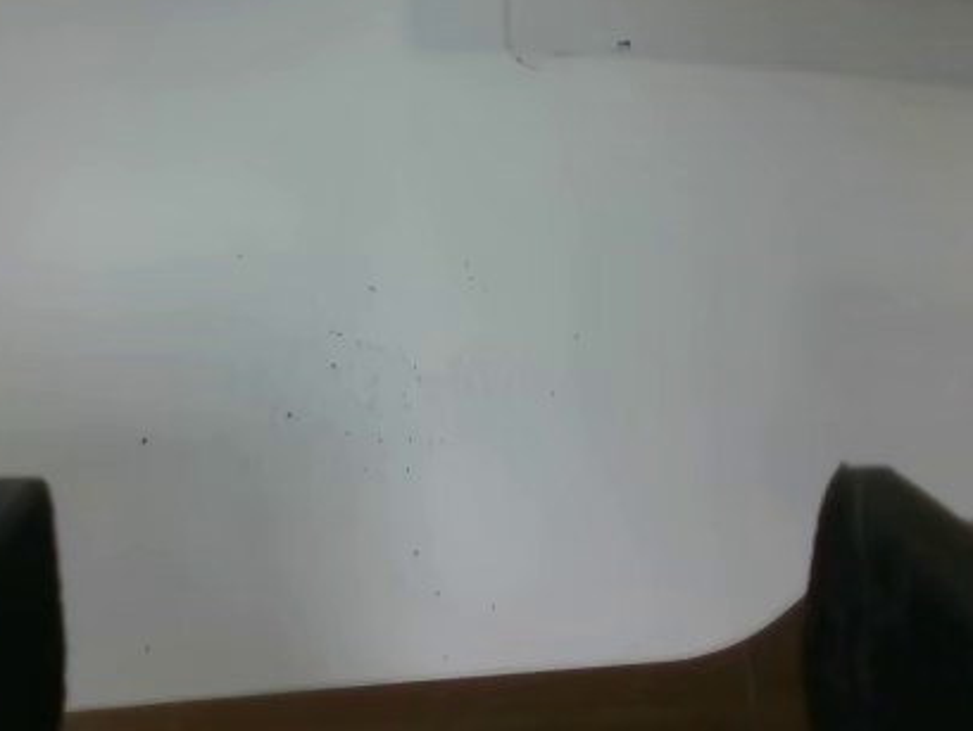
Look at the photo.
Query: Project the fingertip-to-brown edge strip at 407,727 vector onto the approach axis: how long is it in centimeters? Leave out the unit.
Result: 14.8
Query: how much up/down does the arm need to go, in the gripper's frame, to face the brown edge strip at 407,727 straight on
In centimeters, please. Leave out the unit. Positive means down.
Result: 15.0
